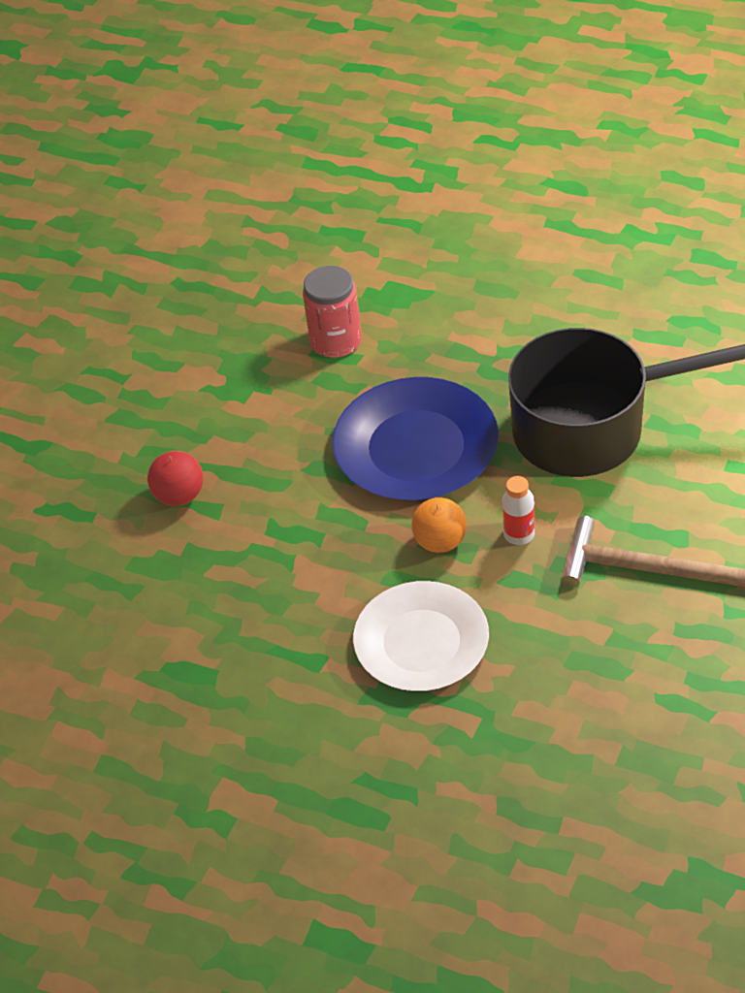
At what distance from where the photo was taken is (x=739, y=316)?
2.96 meters

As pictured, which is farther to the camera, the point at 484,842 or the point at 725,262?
the point at 725,262

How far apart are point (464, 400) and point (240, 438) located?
348 millimetres

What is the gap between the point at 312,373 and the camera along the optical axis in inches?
116.35

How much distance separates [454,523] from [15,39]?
5.084ft

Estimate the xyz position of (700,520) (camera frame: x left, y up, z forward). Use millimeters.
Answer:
(-472, -34, 2698)

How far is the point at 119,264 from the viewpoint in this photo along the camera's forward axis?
10.373ft

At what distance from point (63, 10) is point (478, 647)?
1757 mm

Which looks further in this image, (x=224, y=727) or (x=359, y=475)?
(x=359, y=475)

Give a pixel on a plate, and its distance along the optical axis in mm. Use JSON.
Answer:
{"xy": [421, 635], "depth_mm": 2600}

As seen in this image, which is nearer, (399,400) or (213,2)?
(399,400)

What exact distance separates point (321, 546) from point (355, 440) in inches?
7.90

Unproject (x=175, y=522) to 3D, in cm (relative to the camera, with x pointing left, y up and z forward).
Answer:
(29.2, -3.8, 277.8)

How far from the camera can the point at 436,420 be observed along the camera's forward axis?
2863 millimetres

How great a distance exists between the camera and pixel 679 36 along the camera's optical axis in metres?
3.44

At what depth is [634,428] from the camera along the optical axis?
2.75m

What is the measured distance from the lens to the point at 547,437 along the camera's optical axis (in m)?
2.72

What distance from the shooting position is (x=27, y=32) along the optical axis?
362.1cm
